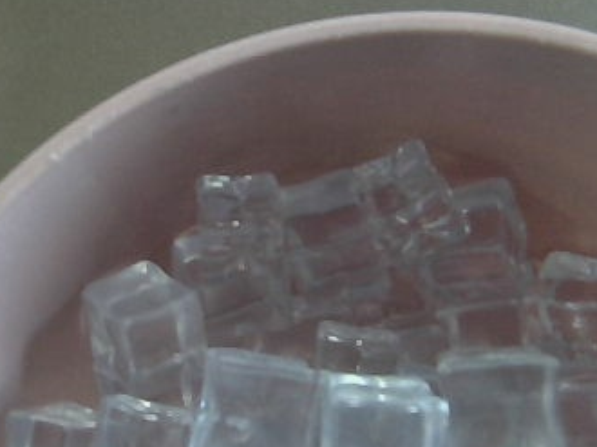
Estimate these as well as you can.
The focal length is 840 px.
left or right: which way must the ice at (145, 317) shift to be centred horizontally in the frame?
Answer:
right
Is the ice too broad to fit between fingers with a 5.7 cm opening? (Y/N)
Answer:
N
